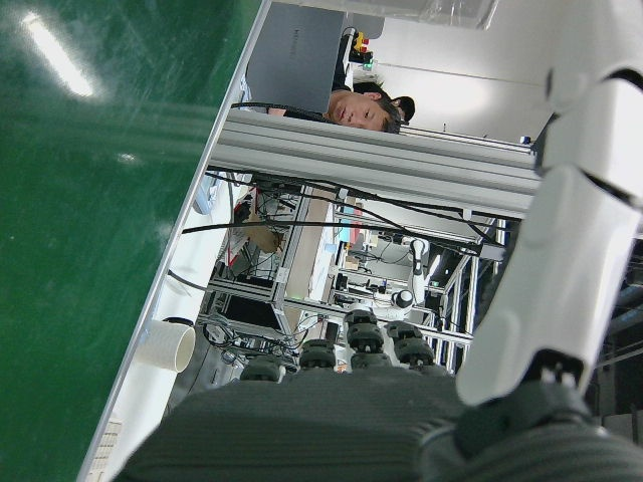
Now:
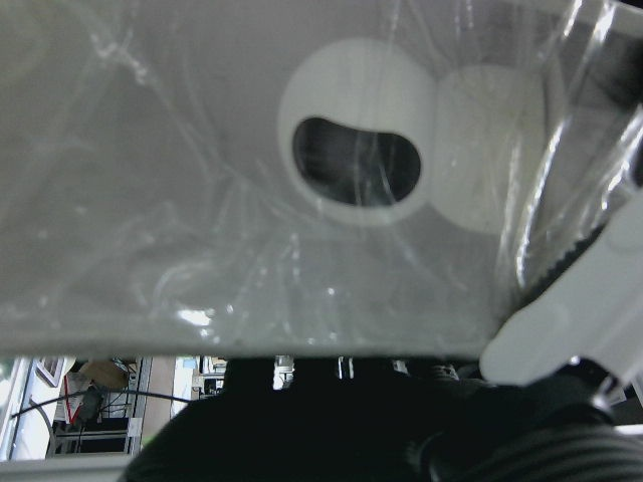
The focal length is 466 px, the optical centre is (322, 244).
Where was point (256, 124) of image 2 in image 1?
out of view
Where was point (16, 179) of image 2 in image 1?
out of view
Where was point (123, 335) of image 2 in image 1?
out of view
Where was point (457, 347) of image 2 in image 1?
out of view
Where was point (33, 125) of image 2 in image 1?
out of view
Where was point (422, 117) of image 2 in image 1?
out of view
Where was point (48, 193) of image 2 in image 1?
out of view
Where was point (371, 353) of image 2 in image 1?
out of view
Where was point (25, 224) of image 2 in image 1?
out of view
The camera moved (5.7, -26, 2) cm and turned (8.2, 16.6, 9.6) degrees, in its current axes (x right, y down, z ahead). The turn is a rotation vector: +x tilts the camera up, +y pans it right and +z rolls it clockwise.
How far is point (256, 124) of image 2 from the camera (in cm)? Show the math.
In image 1: out of view, so can't triangulate
Estimated depth ≈ 21.4 cm
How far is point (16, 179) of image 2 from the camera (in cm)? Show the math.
In image 1: out of view, so can't triangulate
Estimated depth ≈ 19.7 cm
